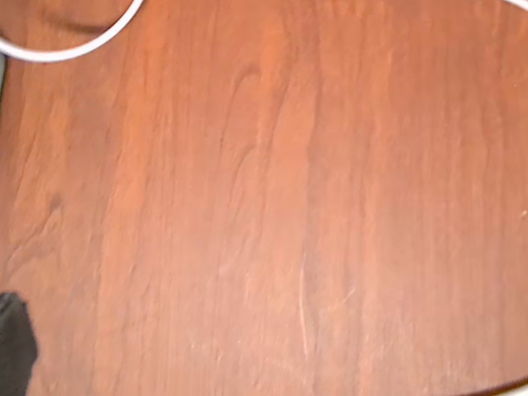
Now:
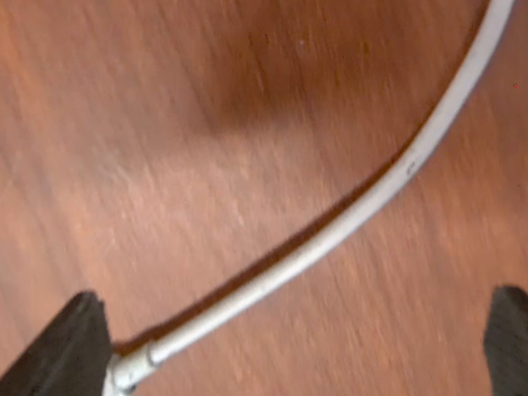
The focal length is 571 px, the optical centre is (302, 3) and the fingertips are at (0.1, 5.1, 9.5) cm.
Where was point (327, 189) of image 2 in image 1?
[498, 375]
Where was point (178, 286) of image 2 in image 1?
[404, 392]
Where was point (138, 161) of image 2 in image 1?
[409, 318]
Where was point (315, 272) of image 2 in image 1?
out of view
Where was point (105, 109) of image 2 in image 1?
[404, 286]
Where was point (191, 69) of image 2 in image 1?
[450, 284]
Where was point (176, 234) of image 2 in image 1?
[413, 364]
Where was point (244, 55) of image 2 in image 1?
[477, 290]
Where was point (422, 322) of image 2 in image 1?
out of view
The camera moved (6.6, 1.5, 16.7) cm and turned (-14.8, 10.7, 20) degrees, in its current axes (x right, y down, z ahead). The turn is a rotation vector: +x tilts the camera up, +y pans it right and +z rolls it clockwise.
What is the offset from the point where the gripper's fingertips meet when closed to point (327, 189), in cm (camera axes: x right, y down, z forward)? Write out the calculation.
Match in image 1: (498, 375)
Lens distortion: small, but non-square pixels can throw off triangulation
Estimated depth ≈ 12.8 cm
Right of the camera ≈ 0.6 cm
Down from the camera ≈ 3.9 cm
Offset = (right, down, depth) - fingertips = (0.6, 3.9, 12.8) - (0.1, 5.1, 9.5) = (0.5, -1.2, 3.3) cm
Between the fingers? no
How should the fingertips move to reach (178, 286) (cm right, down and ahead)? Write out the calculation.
Match in image 1: (404, 392)
Lens distortion: small
Corrected for the turn = (404, 392) rotated by (14.8, -10.7, -20) degrees = (377, 168)
Disparity in x = 377 - 178 = 199 px
Pixels from centre = 377 - 302 = 75 px
Depth = (focal length · move right - pixels from centre · move ahead) / disparity = (571 · 6.6 - 75 · 16.7) / 199 = (3768.6 - 1252.5) / 199 = 2516.1 / 199 = 12.6 cm
Right of the camera ≈ -2.8 cm
Down from the camera ≈ 5.9 cm
Offset = (right, down, depth) - fingertips = (-2.8, 5.9, 12.6) - (0.1, 5.1, 9.5) = (-2.9, 0.8, 3.1) cm
Between the fingers? no
